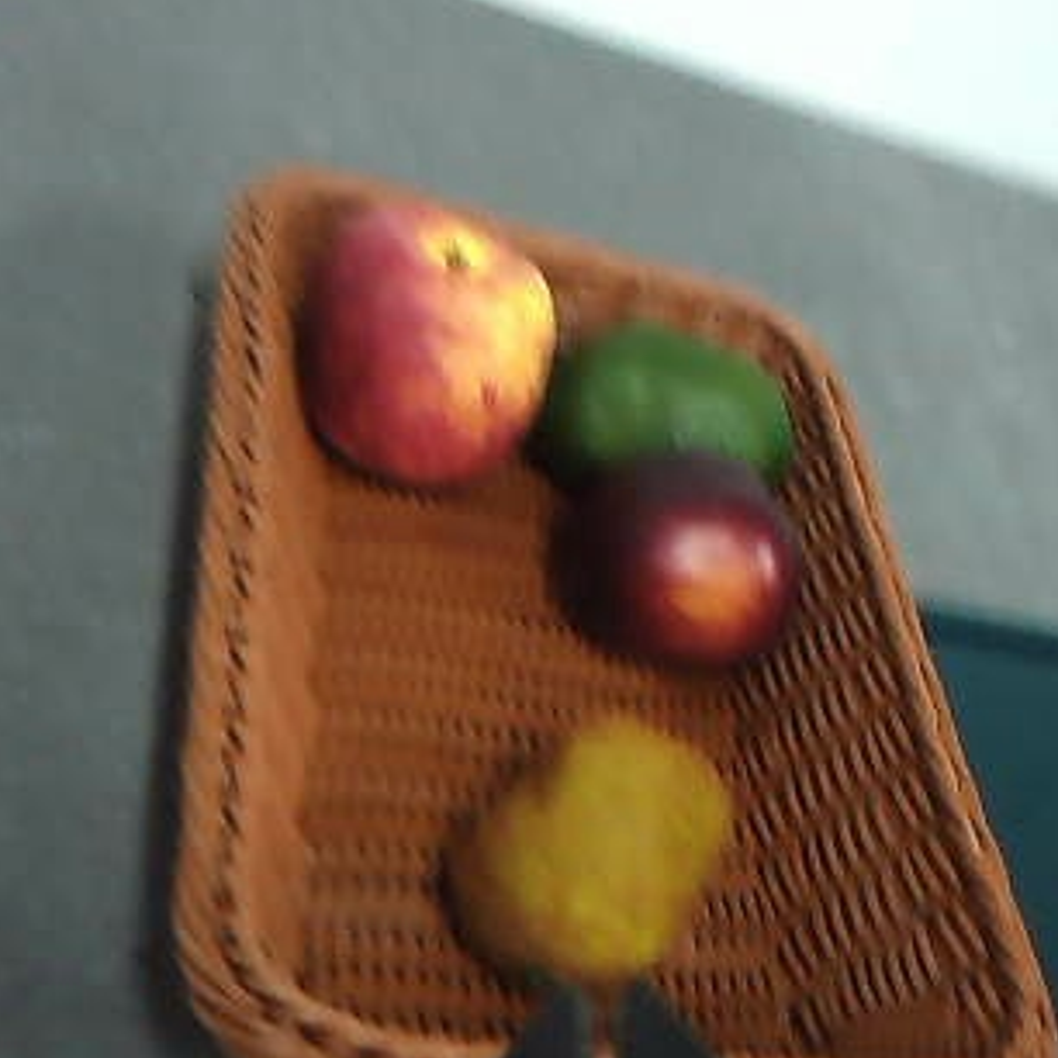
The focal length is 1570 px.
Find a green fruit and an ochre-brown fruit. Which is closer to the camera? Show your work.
Green fruit: pixel (658, 399), depth ≈ 45.5 cm
Ochre-brown fruit: pixel (589, 848), depth ≈ 34.1 cm
Depths: 34.1 < 45.5
Closer: ochre-brown fruit
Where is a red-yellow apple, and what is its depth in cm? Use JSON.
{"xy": [427, 340], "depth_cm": 41.4}
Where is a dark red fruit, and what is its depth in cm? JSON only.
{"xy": [686, 558], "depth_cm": 41.6}
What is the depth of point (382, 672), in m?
0.41
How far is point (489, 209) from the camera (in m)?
0.60
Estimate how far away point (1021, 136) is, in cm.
82.1
